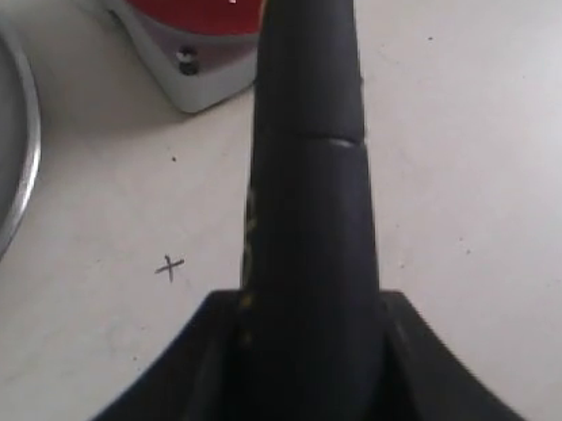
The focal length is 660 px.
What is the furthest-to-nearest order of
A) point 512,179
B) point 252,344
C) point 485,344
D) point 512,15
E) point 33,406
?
point 512,15, point 512,179, point 485,344, point 33,406, point 252,344

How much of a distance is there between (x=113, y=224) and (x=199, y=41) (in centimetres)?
7.2

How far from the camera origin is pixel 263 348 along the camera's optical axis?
0.297ft

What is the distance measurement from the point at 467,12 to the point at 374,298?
0.808 ft

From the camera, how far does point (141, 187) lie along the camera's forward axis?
24.7cm

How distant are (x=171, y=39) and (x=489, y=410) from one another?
190 mm

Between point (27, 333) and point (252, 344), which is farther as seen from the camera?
point (27, 333)

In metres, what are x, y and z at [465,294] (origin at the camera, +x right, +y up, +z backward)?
(0.067, -0.030, -0.244)

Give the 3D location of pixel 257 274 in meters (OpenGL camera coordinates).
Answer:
(-0.003, -0.009, -0.094)

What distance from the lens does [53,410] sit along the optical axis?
211mm

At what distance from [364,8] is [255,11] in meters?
0.090

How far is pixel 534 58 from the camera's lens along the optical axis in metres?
0.297

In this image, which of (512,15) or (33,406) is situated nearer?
(33,406)

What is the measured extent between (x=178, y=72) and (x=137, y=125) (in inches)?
1.18

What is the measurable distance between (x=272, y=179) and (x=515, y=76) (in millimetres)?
228

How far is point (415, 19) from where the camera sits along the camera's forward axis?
299 mm

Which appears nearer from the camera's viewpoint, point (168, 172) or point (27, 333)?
point (27, 333)

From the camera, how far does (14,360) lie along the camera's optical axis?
0.708 ft

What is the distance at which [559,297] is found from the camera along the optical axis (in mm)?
249

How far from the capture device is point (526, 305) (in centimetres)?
24.5

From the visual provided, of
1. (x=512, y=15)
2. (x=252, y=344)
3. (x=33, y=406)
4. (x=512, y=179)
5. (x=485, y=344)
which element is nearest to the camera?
(x=252, y=344)

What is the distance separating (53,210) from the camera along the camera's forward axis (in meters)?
0.239

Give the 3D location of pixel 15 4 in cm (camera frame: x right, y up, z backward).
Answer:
(-11.0, 8.5, -27.6)
